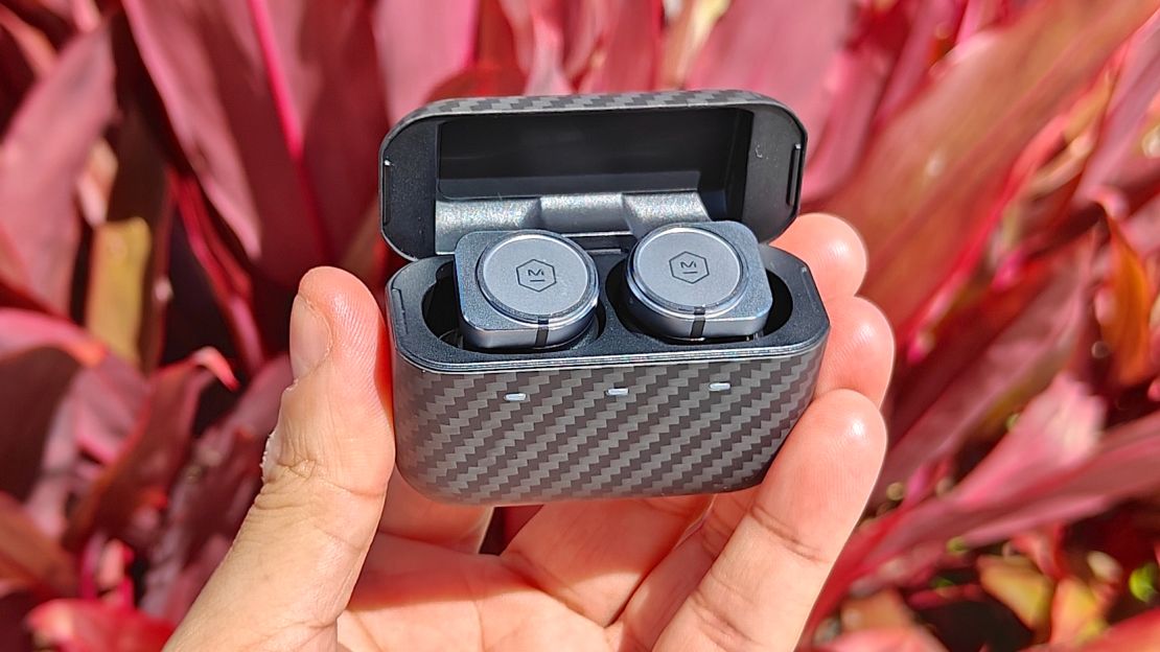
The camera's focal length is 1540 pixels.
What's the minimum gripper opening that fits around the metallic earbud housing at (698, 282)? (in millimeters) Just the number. 24
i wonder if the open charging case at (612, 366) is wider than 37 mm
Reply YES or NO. YES.
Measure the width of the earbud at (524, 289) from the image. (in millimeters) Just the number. 23
